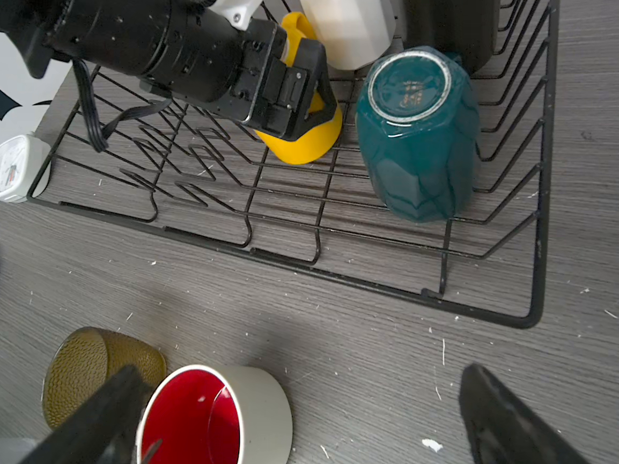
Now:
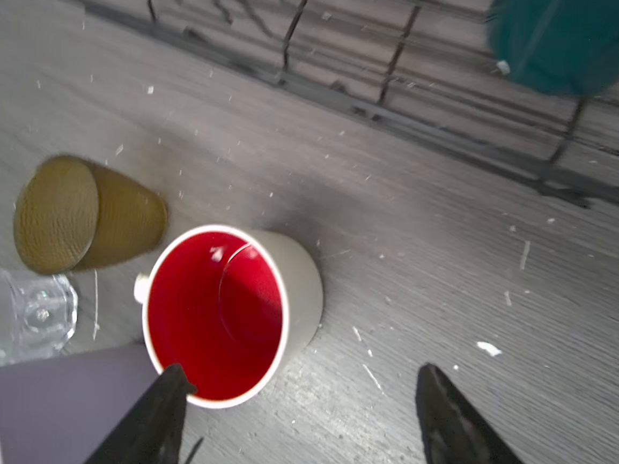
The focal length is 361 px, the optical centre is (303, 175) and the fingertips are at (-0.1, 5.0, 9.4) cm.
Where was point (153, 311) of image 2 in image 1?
[145, 450]
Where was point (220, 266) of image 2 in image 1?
[208, 406]
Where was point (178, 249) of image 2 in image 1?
[164, 390]
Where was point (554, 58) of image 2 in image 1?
[413, 199]
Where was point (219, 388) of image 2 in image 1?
out of view
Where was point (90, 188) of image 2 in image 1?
[102, 352]
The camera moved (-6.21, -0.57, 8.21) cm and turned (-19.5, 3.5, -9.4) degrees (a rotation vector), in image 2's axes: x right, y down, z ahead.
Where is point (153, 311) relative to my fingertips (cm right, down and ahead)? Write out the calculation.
In image 1: (145, 450)
Lens distortion: small, but non-square pixels can throw off triangulation
Depth by eye: about 20.3 cm
Right of the camera: about -8.4 cm
Down from the camera: about 7.1 cm
From the fingertips = (right, down, depth) - fingertips = (-8.4, 7.1, 20.3) - (-0.1, 5.0, 9.4) = (-8.3, 2.1, 10.9) cm
Between the fingers? no
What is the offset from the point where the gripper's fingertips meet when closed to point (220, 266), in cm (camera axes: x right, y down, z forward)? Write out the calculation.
In image 1: (208, 406)
Lens distortion: small
With the camera's turn undone = (208, 406) rotated by (19.5, -3.5, 9.4) degrees = (175, 245)
Shift in x = 175 - 220 = -45 px
Pixels from centre = 175 - 303 = -128 px
Depth = (focal length * move right - pixels from centre * move ahead) / shift = (361 * (-6.21) - (-128) * 8.21) / (-45) = (-2241.81 - (-1050.88)) / (-45) = -1190.93 / (-45) = 26.5 cm
Right of the camera: about -6.1 cm
Down from the camera: about 6.2 cm
From the fingertips = (right, down, depth) - fingertips = (-6.1, 6.2, 26.5) - (-0.1, 5.0, 9.4) = (-6.0, 1.2, 17.1) cm
Between the fingers? no
